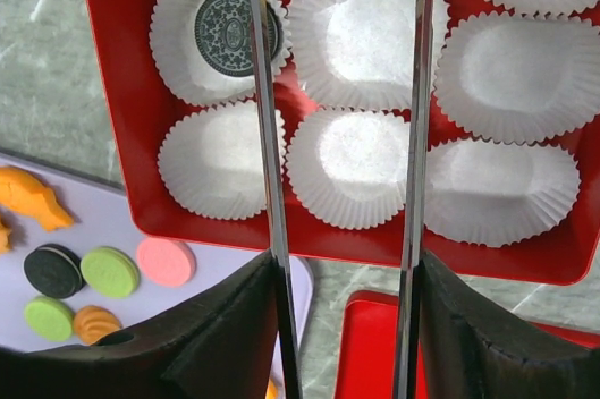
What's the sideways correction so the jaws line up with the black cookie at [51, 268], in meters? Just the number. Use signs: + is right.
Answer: -0.239
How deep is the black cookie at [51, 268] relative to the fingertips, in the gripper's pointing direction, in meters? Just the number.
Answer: 0.099
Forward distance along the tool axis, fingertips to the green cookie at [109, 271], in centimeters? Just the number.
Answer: 9.6
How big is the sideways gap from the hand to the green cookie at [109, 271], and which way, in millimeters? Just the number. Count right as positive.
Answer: -192
